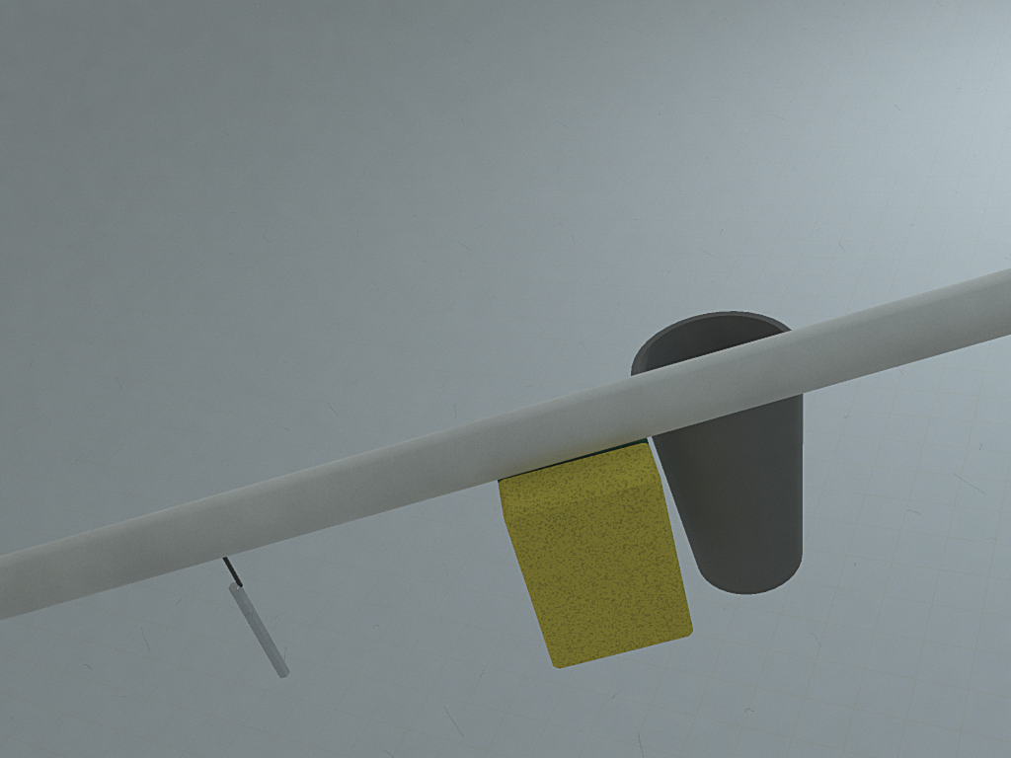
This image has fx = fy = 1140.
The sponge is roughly 5.7 cm across.
